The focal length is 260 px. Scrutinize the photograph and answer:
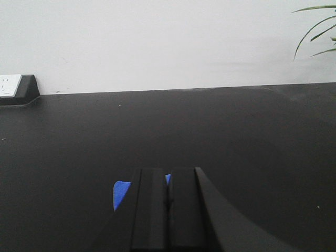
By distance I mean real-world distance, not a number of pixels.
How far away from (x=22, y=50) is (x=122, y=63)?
29.7 centimetres

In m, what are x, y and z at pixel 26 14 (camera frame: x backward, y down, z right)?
(-0.744, -0.291, -0.399)

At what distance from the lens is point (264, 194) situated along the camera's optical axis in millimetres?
354

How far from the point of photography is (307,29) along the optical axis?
777 mm

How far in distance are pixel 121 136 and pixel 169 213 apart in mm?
454

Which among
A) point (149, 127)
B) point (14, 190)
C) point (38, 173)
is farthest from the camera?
point (149, 127)

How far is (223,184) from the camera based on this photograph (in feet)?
1.237

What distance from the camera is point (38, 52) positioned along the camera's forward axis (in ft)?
2.599

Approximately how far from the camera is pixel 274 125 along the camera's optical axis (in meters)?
0.558

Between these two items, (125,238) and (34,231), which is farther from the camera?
(34,231)

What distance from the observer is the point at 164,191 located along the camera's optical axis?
0.096 metres

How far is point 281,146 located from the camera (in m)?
0.472

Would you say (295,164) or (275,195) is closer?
(275,195)

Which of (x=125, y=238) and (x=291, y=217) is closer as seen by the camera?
(x=125, y=238)

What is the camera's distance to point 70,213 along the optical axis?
1.111ft

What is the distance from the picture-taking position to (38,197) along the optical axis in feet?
1.212

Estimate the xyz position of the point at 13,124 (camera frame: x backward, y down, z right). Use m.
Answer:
(-0.631, 0.017, -0.371)

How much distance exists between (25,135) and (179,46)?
48.1 centimetres

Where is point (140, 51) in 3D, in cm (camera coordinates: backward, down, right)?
(-79.2, -20.0, -8.1)

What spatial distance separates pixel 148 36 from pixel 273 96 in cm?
39.9

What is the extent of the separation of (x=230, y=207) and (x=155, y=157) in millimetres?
376

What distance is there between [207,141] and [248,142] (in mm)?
75

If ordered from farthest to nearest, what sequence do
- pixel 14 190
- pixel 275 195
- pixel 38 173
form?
pixel 38 173, pixel 14 190, pixel 275 195
